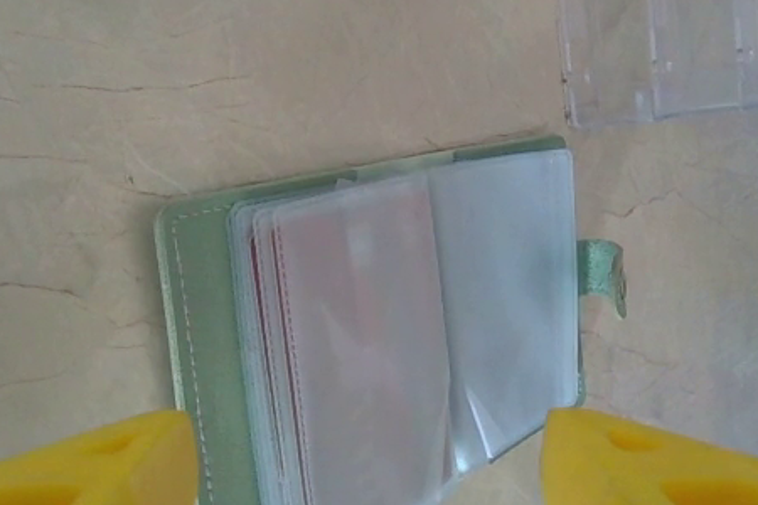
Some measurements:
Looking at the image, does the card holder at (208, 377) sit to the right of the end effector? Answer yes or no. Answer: No.
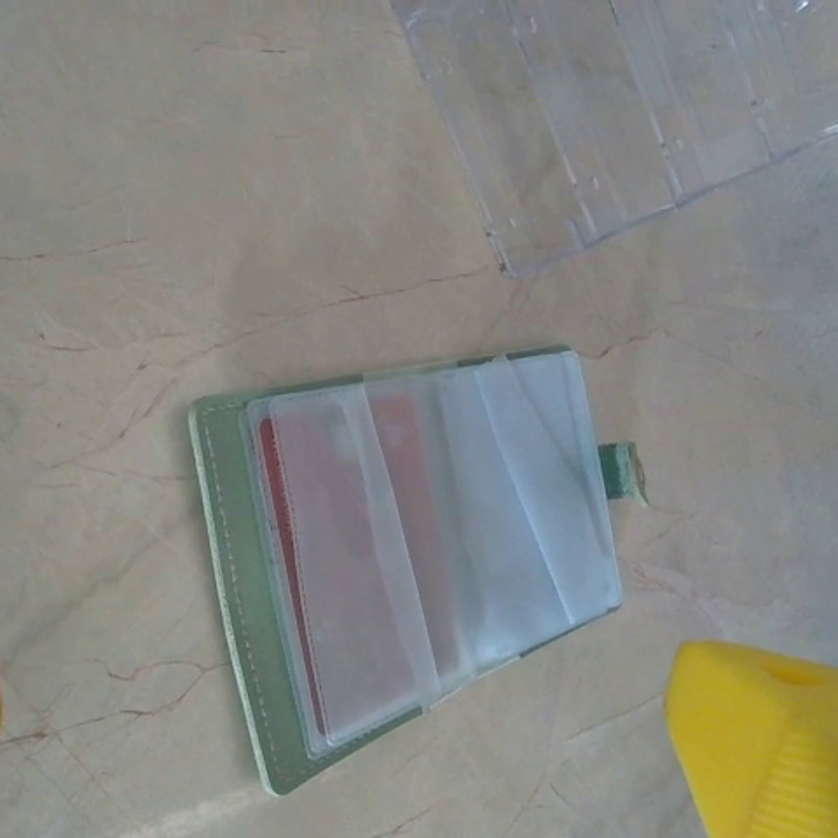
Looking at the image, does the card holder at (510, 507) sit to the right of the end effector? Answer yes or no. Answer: Yes.
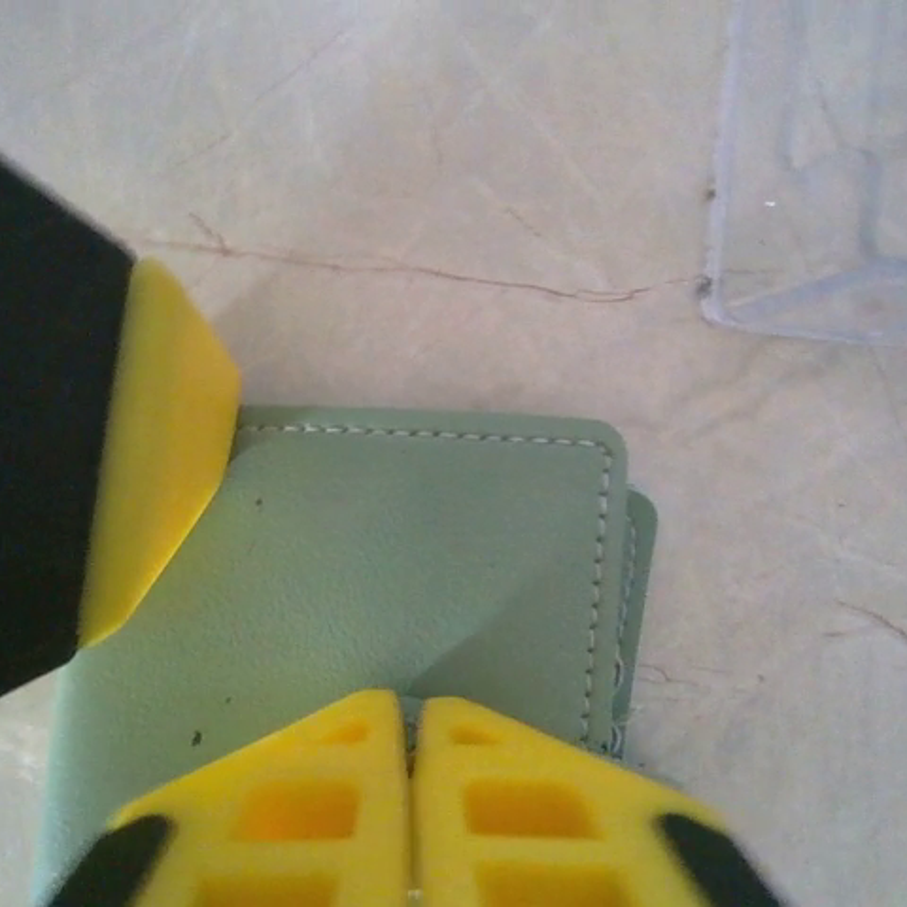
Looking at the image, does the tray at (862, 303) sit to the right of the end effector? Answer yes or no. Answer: Yes.
